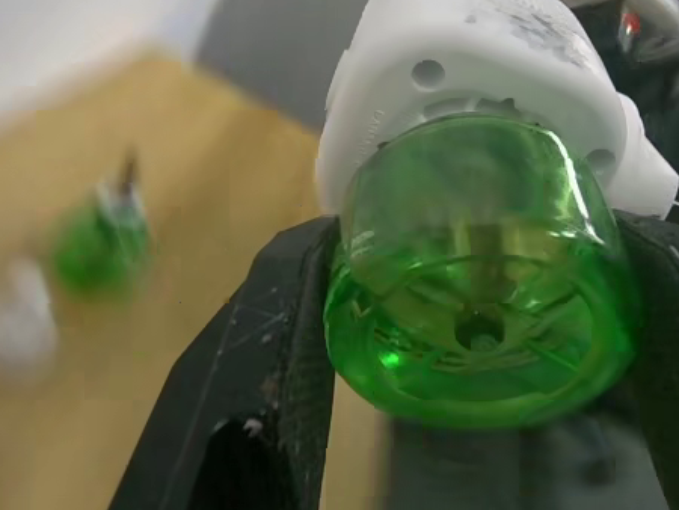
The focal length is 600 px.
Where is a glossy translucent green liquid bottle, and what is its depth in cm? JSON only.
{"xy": [480, 310], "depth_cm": 7.7}
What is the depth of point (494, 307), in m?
0.077
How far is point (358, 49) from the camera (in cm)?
10.1
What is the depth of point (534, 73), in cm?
9.4
